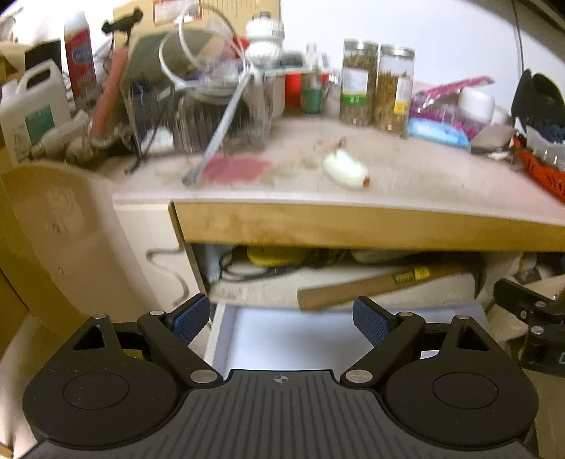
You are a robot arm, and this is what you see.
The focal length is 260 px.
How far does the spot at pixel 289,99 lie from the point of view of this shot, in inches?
Close to 17.1 in.
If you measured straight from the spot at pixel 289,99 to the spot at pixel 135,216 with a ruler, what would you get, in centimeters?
Close to 34.7 cm.
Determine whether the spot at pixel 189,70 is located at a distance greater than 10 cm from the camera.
Yes.
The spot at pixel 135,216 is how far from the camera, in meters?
I'd say 0.235 m.
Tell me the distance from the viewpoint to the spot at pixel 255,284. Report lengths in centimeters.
The spot at pixel 255,284 sits about 36.5 cm away.
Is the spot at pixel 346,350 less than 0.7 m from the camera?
Yes.
